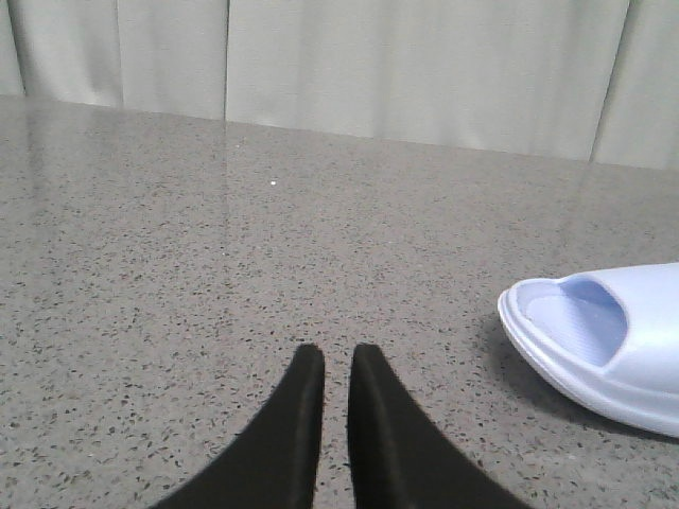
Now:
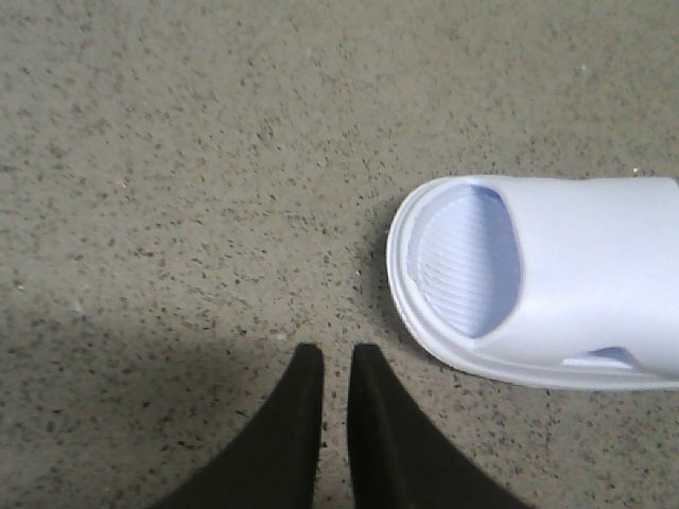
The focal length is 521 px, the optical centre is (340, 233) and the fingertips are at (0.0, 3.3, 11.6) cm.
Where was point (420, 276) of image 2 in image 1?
[534, 319]
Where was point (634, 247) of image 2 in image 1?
out of view
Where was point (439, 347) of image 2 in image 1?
[571, 379]
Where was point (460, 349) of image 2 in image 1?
[591, 376]
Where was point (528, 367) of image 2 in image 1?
[669, 397]
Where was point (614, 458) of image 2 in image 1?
out of view
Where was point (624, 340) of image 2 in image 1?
out of view
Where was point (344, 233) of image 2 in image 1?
[457, 332]
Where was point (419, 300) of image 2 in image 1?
[540, 334]
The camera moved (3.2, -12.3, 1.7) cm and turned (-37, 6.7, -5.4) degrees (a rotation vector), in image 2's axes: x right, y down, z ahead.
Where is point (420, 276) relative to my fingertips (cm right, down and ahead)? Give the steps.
Match in image 1: (534, 319)
Lens distortion: small
With the camera's turn undone = (534, 319) rotated by (37, -6.7, 5.4) degrees = (489, -18)
Shift in y = -18 - 276 = -294 px
Pixels from centre = -18 - 233 = -251 px
Depth = (focal length * move down - pixels from centre * move ahead) / shift = (521 * (-12.3) - (-251) * 1.7) / (-294) = (-6408.3 - (-426.7)) / (-294) = -5981.6 / (-294) = 20.3 cm
Right of the camera = (x - centre x) * depth / focal length = (420 - 340) * 20.3 / 521 = 3.1 cm
Down from the camera = (y - centre y) * depth / focal length = (276 - 233) * 20.3 / 521 = 1.7 cm
From the fingertips = (right, down, depth) - fingertips = (3.1, 1.7, 20.3) - (0.0, 3.3, 11.6) = (3.1, -1.6, 8.7) cm
Between the fingers? no
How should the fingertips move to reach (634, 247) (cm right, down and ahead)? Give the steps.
Match in image 1: out of view, so can't triangulate
Depth: about 20.8 cm
Right of the camera = (x - centre x) * depth / focal length = (634 - 340) * 20.8 / 521 = 11.7 cm
Down from the camera = (y - centre y) * depth / focal length = (247 - 233) * 20.8 / 521 = 0.6 cm
From the fingertips = (right, down, depth) - fingertips = (11.7, 0.6, 20.8) - (0.0, 3.3, 11.6) = (11.7, -2.7, 9.2) cm
Between the fingers? no
